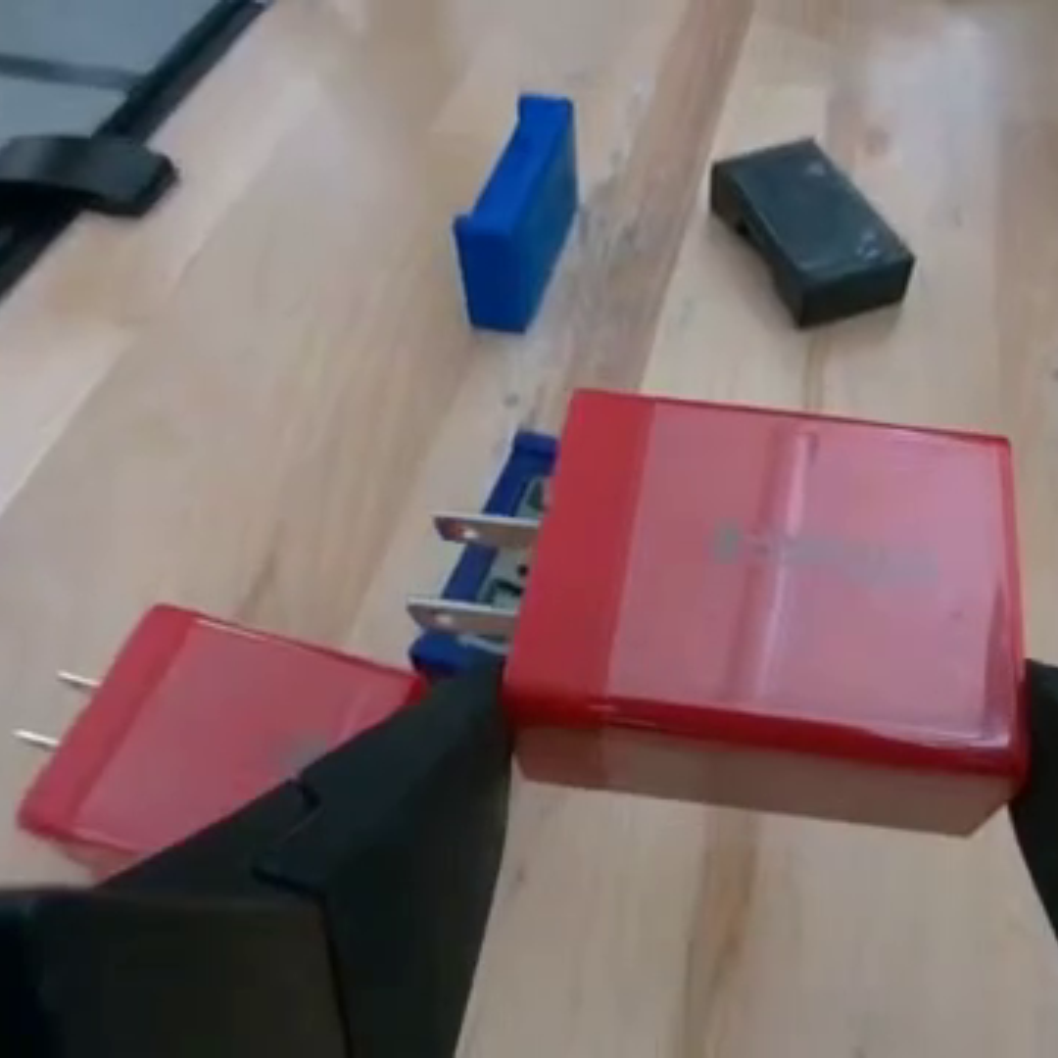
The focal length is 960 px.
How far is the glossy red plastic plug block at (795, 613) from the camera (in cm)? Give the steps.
Real size ~ 5.3 cm
Edge pixels: (531, 582), (1021, 640)
Size in pixels = sqrt((1021 - 531)**2 + (640 - 582)**2) = 493 px
Distance from the camera = focal length * real size / size in pixels = 960 * 5.3 / 493 = 10.3 cm
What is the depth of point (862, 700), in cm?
9.6
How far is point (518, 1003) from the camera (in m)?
0.166
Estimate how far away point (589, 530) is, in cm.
10.7
